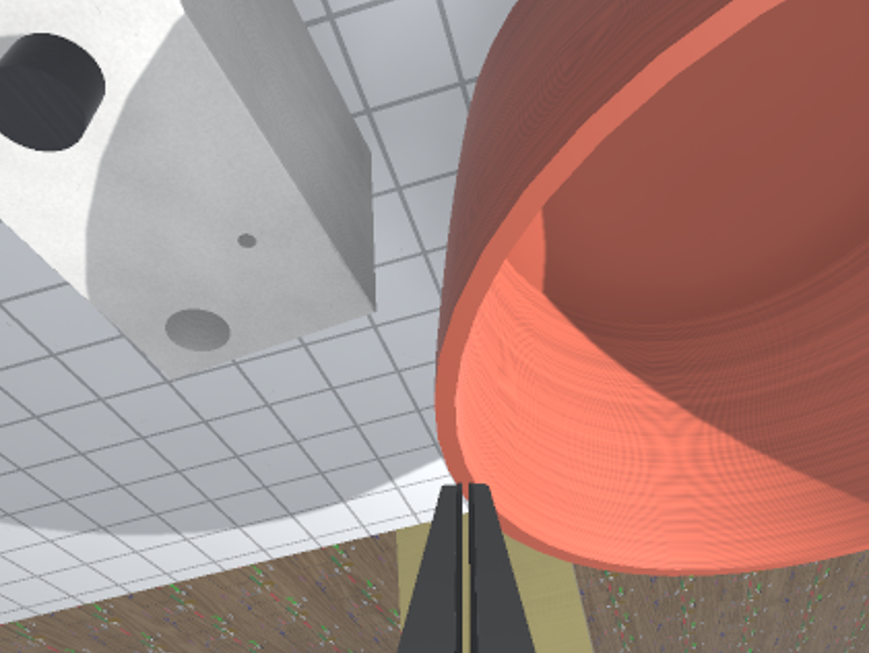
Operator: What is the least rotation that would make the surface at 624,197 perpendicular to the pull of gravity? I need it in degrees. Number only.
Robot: 0
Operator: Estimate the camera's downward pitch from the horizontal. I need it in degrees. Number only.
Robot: 44
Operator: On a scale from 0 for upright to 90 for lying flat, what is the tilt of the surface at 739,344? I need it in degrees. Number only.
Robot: 12
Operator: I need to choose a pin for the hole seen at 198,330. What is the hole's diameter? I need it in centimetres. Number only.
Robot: 1.6
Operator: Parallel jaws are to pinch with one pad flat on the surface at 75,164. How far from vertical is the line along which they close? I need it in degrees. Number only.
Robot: 0
